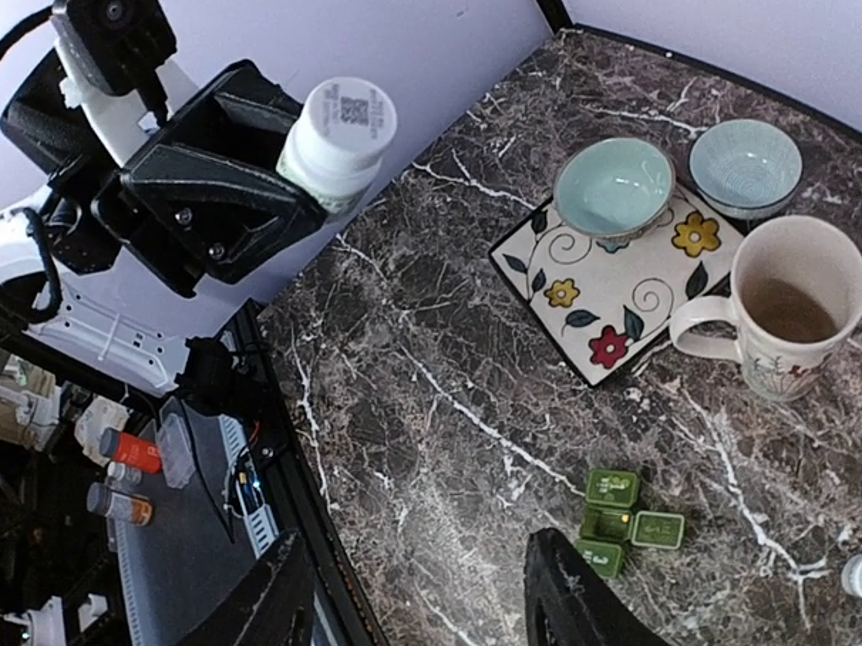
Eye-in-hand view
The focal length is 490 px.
Measured left/right from the fingertips, the white ribbed cap near x=347, y=123 sits 2 cm to the left.
You point straight at the bottle near x=332, y=155 after moving 2 cm to the left and 7 cm up.
The left/right gap between the gripper fingers and the flowered tile measures 18 cm to the right.
